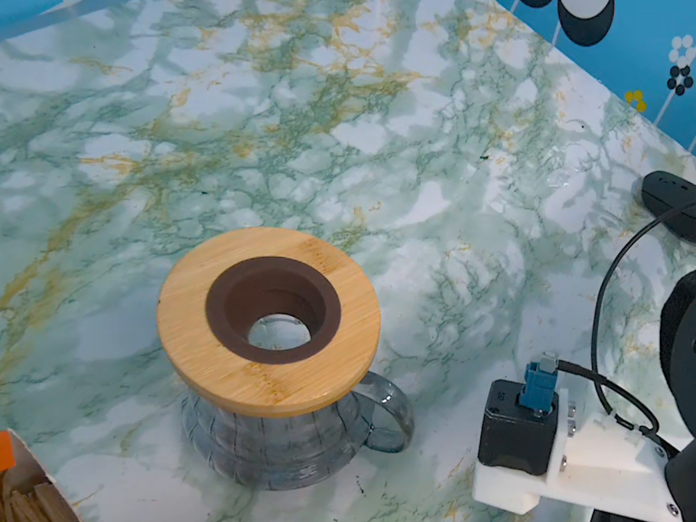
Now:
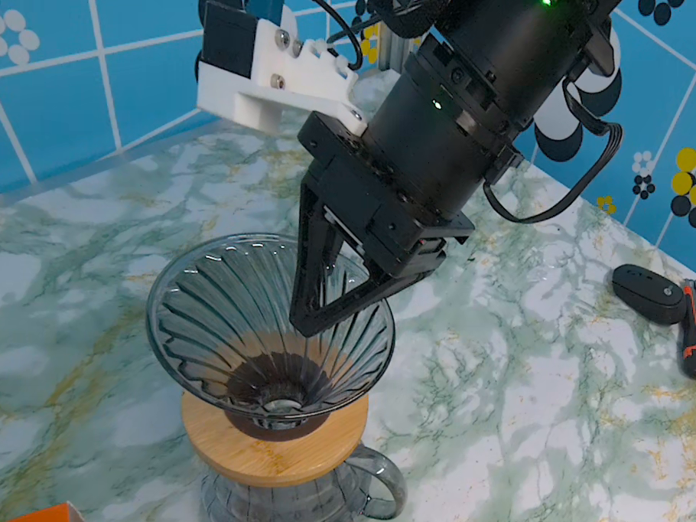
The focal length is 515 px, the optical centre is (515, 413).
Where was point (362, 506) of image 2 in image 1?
[365, 436]
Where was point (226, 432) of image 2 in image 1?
[213, 351]
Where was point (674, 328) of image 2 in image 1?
out of view
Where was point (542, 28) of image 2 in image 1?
moved
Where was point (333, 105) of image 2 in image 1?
out of view
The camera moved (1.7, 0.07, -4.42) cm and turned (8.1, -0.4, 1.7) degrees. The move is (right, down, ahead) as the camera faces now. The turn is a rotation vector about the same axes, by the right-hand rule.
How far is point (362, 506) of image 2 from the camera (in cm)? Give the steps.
In image 1: (365, 436)
Lens distortion: small
With the camera's turn undone = (365, 436) rotated by (-8.1, 0.4, -1.7) degrees = (368, 514)
Shift in y = 514 - 506 = 8 px, too small to triangulate
Depth ≈ 37.1 cm
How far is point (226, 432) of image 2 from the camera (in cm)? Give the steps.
In image 1: (213, 351)
Lens distortion: small
With the camera's turn undone = (213, 351) rotated by (-8.1, 0.4, -1.7) degrees = (219, 433)
Shift in x = 219 - 226 = -7 px, too small to triangulate
Depth ≈ 27.9 cm
